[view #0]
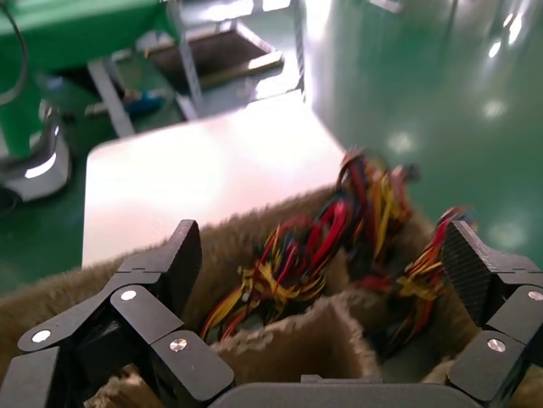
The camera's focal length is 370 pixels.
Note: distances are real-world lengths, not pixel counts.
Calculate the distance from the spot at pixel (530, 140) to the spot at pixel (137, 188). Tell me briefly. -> Looks like 2.07m.
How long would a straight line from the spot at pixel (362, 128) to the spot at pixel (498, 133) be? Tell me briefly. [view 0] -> Estimated: 0.76m.
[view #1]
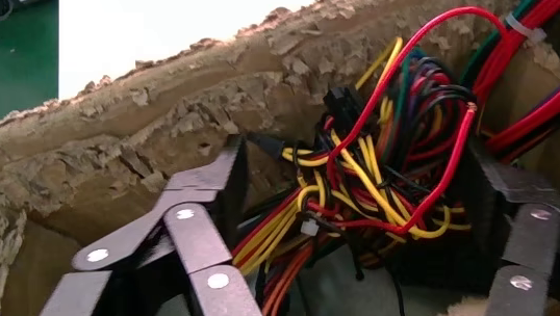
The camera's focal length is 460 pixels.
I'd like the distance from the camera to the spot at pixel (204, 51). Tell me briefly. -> 0.15m.
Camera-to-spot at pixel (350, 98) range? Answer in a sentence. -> It's roughly 0.17m from the lens.
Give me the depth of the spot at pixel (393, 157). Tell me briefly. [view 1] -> Looks like 0.17m.
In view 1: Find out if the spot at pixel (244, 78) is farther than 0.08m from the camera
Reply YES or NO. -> YES
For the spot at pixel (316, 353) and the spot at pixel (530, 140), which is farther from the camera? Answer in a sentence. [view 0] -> The farther one is the spot at pixel (530, 140).
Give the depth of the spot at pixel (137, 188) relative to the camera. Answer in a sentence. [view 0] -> It's roughly 0.85m from the lens.
